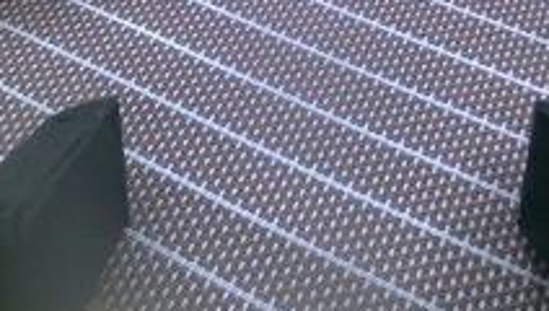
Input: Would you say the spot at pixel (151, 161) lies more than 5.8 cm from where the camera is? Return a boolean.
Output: true
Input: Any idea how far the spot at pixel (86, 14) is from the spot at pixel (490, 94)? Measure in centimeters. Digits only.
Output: 9.0
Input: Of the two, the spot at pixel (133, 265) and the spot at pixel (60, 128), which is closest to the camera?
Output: spot at pixel (60, 128)
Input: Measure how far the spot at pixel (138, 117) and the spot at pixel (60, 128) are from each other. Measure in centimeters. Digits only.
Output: 3.5
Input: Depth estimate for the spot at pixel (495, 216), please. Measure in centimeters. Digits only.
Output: 10.6
